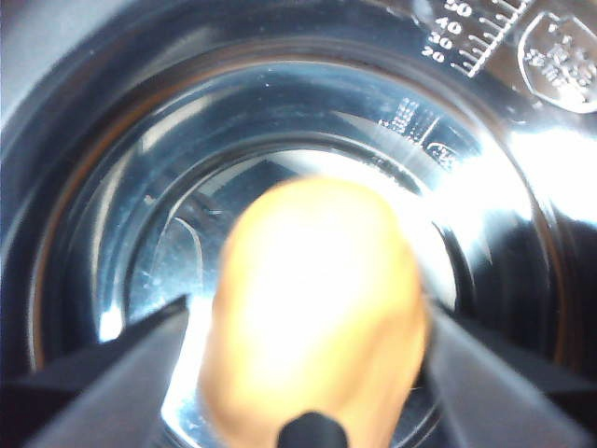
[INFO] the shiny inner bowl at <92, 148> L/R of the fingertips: left
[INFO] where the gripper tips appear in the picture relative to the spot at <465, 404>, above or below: above
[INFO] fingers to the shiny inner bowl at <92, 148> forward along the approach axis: 2.6 cm
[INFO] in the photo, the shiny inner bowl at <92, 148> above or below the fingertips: above
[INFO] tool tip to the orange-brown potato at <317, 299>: 3.9 cm
